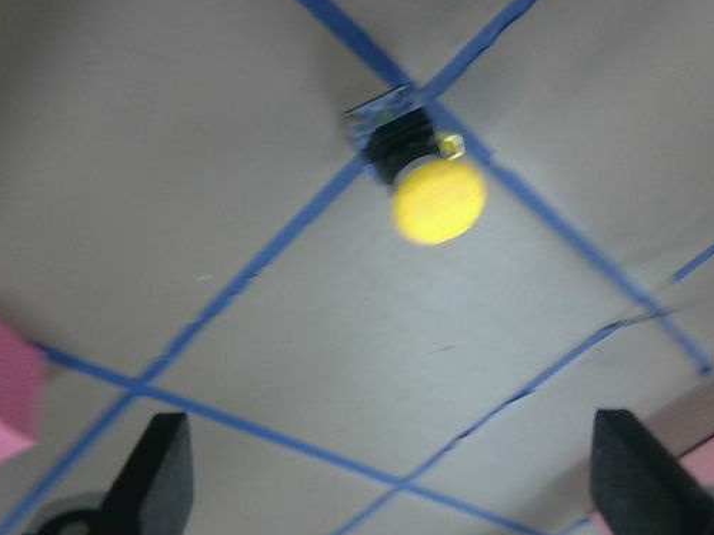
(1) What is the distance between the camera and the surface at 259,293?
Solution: About 0.343 m from the camera.
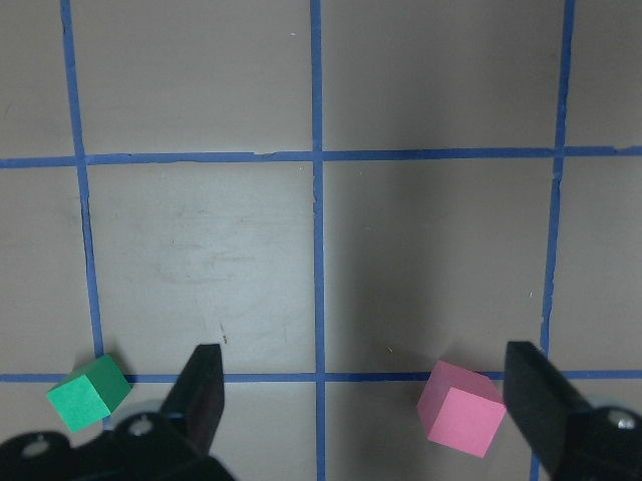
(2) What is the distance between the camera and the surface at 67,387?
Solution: About 0.452 m from the camera.
